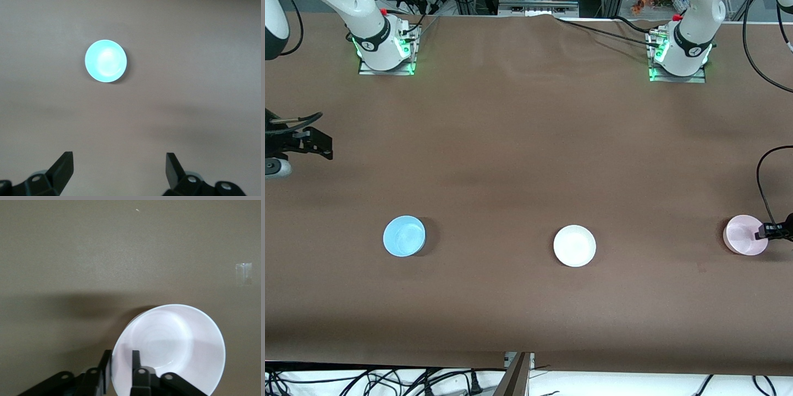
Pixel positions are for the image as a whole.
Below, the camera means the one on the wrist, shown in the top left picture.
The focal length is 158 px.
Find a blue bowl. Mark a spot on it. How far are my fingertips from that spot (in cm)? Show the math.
Where the fingertips would meet: at (121, 156), depth: about 16.4 cm
Blue bowl: at (106, 61), depth: about 49.0 cm
Forward = object depth - fingertip depth = 49.0 - 16.4 = 32.6 cm
Right of the fingertips: about -6.8 cm
Down from the fingertips: about -17.6 cm
Straight-line distance = sqrt(forward^2 + right^2 + down^2) = sqrt(32.6^2 + (-6.8)^2 + (-17.6)^2) = 37.7 cm
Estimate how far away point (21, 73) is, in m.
0.509
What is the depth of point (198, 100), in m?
0.509
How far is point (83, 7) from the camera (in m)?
0.465
